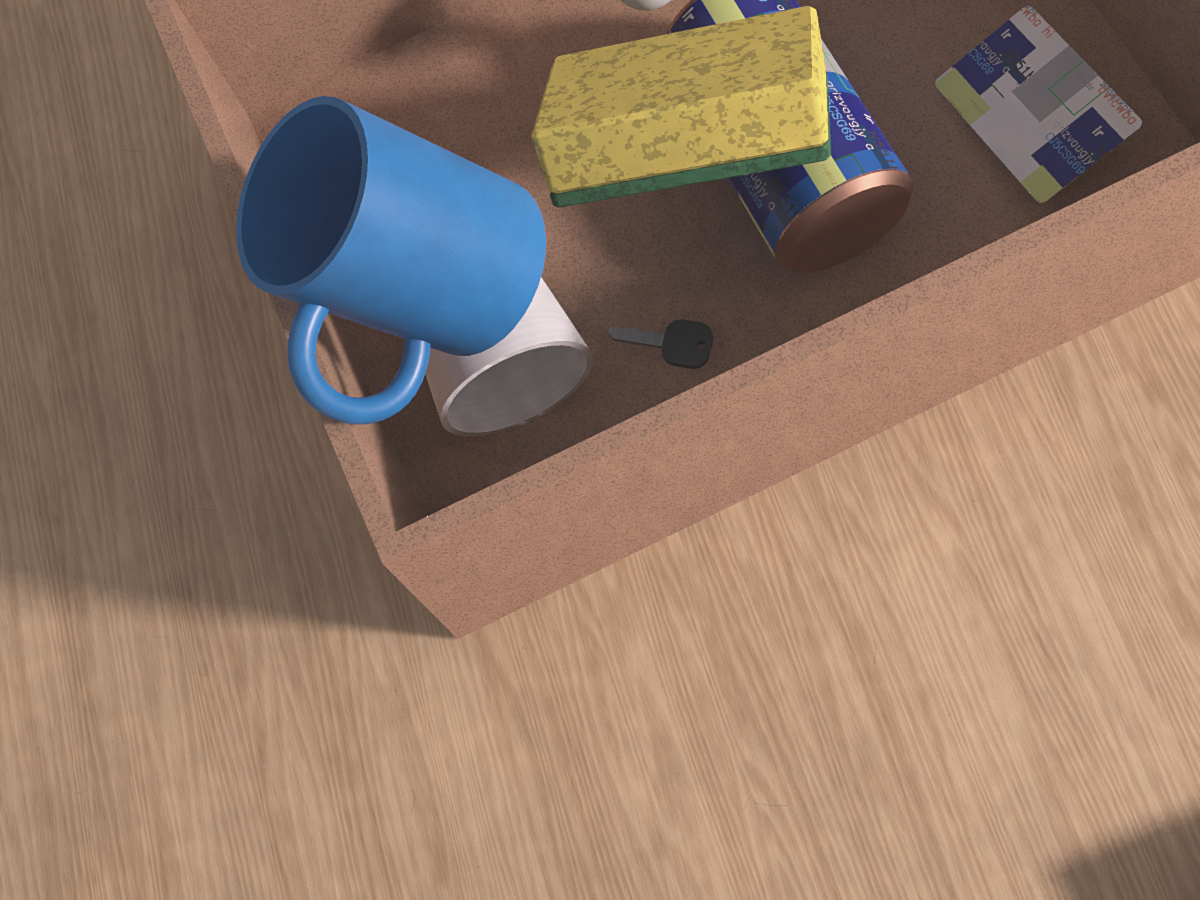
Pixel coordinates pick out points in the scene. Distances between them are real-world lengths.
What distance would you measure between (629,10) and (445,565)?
322mm

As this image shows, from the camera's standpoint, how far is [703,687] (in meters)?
0.604

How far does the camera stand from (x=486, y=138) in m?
0.705

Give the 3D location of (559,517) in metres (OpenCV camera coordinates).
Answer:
(-0.015, 0.025, 0.550)

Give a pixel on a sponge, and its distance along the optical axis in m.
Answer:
(685, 108), 0.556 m

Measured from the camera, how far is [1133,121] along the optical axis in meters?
0.630

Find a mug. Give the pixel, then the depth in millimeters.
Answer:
(396, 252), 499 millimeters

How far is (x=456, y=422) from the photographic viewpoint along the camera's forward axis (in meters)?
0.630

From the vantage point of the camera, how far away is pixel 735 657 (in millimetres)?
607

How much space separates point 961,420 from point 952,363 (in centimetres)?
4.4

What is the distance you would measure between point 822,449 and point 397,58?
0.973ft

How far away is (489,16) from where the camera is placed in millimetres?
730

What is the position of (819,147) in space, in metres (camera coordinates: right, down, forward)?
(0.084, -0.116, 0.561)

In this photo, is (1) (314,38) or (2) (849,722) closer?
(2) (849,722)

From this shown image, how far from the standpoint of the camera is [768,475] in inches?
24.24

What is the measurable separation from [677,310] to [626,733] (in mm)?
190

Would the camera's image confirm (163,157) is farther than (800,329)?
Yes

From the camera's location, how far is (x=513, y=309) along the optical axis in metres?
0.544

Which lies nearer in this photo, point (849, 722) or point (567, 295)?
point (849, 722)
